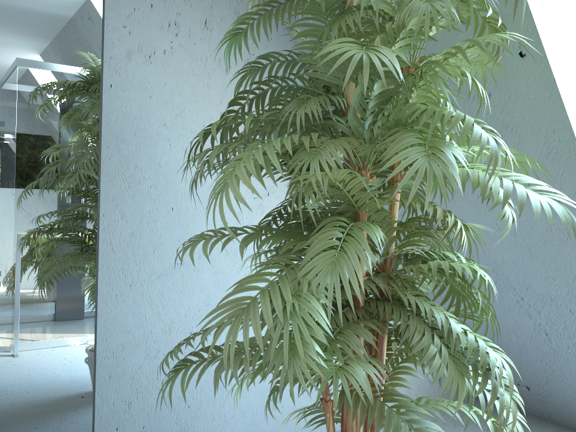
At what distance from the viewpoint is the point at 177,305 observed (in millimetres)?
2257

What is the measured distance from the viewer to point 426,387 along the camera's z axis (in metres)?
3.10

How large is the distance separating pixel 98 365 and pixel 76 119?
925mm

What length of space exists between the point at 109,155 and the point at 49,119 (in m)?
0.24

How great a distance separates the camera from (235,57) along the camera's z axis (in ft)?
5.18

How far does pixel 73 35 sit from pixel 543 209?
1.87 m

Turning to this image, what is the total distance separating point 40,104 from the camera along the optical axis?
77.0 inches

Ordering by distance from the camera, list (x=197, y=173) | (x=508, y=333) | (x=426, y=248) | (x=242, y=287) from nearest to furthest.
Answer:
1. (x=242, y=287)
2. (x=197, y=173)
3. (x=426, y=248)
4. (x=508, y=333)

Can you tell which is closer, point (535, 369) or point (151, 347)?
point (151, 347)

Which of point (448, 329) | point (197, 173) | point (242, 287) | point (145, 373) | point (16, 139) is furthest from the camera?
point (145, 373)

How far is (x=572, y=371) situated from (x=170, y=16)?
2369 millimetres

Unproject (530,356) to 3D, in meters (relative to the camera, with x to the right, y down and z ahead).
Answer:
(1.18, 0.68, 2.73)

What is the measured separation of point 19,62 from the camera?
1.91 metres

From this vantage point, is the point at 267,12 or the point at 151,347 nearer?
the point at 267,12

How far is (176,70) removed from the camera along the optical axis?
2221 mm

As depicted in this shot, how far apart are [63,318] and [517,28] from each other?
1845 millimetres

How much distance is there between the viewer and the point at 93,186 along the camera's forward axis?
2.07 metres

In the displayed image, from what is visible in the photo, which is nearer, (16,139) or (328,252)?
(328,252)

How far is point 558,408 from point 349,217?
7.00 feet

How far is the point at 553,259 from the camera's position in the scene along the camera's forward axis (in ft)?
7.29

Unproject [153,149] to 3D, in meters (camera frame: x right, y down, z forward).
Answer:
(-0.53, -0.26, 2.18)

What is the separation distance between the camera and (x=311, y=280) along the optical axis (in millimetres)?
1129

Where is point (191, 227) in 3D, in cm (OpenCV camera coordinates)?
(-40, 5, 228)
